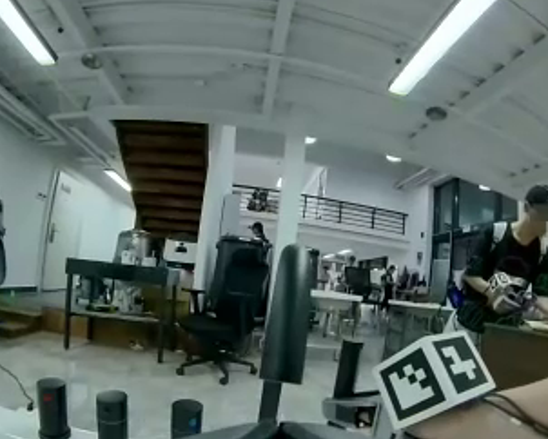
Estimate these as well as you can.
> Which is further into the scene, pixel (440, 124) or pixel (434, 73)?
pixel (440, 124)
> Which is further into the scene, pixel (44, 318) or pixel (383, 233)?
pixel (383, 233)
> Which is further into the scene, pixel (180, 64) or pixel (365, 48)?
pixel (180, 64)
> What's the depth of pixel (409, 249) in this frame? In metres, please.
5.90 m
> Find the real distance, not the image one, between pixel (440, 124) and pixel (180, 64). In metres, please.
3.04 m
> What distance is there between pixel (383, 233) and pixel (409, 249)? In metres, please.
0.73 m
